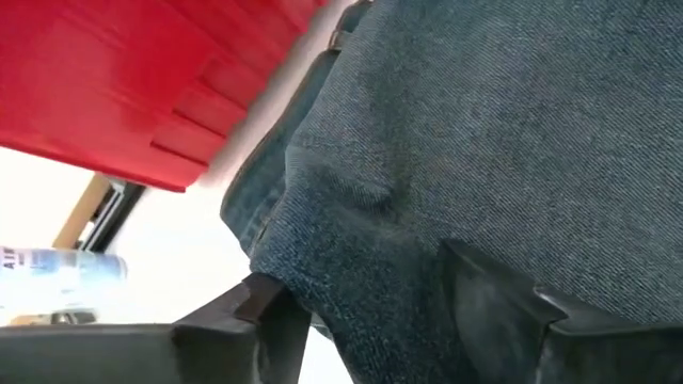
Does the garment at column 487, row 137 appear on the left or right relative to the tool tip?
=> right
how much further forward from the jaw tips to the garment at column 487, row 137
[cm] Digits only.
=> 3.3
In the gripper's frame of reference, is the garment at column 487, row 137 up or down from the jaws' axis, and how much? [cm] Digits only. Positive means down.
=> -3.2
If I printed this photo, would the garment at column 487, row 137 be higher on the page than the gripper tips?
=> yes
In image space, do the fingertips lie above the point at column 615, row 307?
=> yes
